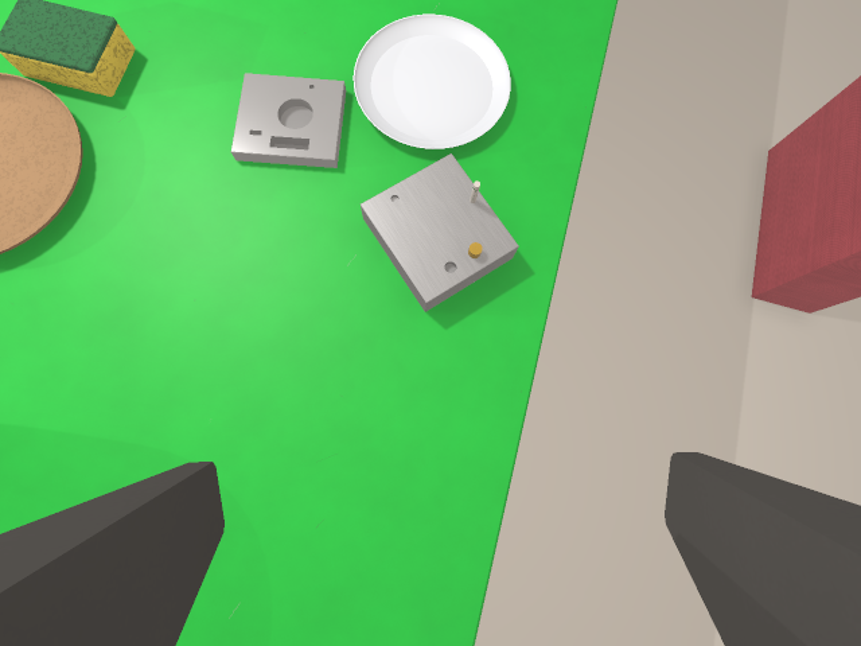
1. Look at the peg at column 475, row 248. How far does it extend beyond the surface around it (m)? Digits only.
0.008
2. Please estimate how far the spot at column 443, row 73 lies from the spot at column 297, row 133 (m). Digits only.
0.152
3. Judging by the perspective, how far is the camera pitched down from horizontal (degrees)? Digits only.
76
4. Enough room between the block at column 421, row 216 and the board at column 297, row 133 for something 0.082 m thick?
Nope
